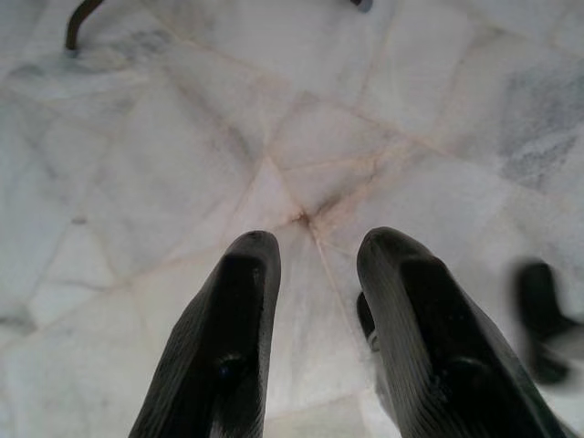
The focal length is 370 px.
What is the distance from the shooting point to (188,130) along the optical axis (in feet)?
2.505

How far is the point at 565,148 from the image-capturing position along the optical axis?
0.636m

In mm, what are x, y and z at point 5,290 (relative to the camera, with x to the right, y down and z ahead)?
(-628, 150, 800)

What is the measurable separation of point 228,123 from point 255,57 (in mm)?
153

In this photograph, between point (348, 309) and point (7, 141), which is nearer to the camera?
point (348, 309)

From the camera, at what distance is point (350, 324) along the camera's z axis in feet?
2.125

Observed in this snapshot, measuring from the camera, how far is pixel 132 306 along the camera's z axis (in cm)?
72.0

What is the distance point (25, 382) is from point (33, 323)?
114 mm

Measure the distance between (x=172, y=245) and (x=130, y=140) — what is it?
0.264 m

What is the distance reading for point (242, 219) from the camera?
2.309ft

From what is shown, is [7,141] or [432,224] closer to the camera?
[432,224]

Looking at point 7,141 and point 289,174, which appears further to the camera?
point 7,141

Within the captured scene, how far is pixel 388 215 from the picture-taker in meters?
0.662

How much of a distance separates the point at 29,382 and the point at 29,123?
1.863ft

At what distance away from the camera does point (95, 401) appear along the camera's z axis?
27.93 inches

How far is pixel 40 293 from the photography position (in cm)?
77.9

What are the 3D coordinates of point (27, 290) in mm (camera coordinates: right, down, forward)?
(-570, 149, 788)

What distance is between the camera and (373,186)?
0.672 m

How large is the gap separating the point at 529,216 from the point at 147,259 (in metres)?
0.702

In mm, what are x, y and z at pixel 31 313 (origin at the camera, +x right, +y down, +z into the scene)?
(-552, 193, 773)

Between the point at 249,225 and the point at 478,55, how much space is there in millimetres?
526
